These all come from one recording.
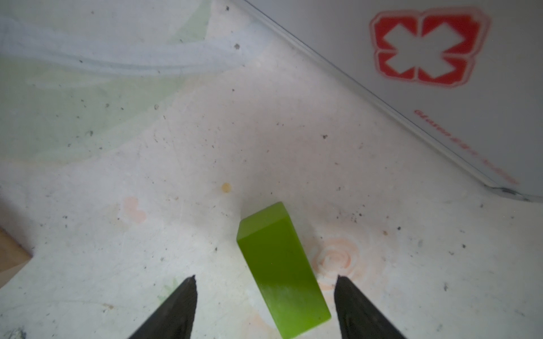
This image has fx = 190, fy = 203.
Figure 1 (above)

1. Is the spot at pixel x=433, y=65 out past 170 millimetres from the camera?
No.
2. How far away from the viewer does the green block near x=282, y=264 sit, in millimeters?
102 millimetres.
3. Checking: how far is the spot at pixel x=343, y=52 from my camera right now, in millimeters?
93 millimetres.
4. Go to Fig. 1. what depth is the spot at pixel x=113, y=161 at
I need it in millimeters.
115 millimetres.
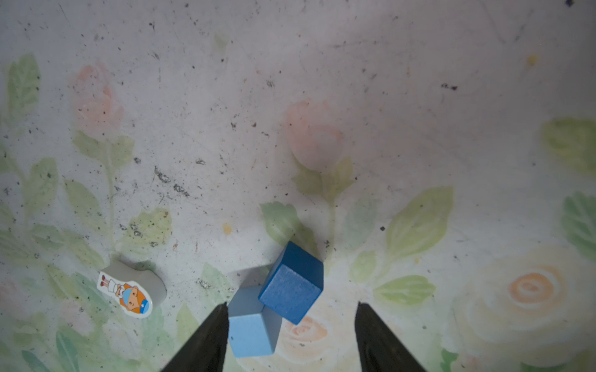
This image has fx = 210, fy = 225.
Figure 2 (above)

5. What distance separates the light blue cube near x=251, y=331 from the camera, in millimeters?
137 millimetres.
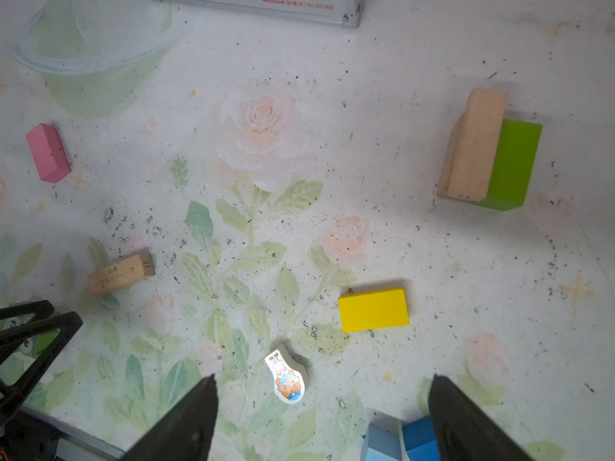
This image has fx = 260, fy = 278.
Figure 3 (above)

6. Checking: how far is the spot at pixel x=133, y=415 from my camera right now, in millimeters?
300 millimetres.
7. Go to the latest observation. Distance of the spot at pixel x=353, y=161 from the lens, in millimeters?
255 millimetres.
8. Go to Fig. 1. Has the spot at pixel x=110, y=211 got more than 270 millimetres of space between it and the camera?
No.
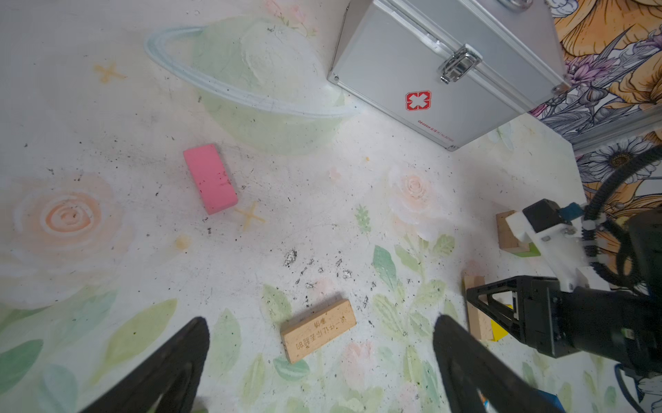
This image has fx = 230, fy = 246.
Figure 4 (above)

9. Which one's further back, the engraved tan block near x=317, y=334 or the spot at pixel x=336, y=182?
The spot at pixel x=336, y=182.
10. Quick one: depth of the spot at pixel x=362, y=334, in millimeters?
257 millimetres.
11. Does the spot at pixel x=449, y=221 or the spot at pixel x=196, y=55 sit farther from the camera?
The spot at pixel x=449, y=221.
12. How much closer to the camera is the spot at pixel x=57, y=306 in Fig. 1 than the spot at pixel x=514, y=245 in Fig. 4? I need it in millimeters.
253 millimetres.
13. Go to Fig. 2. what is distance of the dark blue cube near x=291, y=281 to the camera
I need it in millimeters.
124 millimetres.
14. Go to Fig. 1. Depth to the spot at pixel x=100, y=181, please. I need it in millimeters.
116 millimetres.
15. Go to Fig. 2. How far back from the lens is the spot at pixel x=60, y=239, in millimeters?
184 millimetres.
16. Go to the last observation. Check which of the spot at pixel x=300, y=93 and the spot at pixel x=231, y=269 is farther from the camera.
The spot at pixel x=300, y=93.
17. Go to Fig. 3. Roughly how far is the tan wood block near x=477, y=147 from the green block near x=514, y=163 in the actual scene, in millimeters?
36 millimetres.
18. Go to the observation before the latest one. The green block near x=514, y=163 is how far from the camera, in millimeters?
193 millimetres.
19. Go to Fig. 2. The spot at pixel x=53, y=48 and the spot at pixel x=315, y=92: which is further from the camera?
The spot at pixel x=53, y=48.
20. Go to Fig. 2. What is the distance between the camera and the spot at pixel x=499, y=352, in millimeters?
148 millimetres.
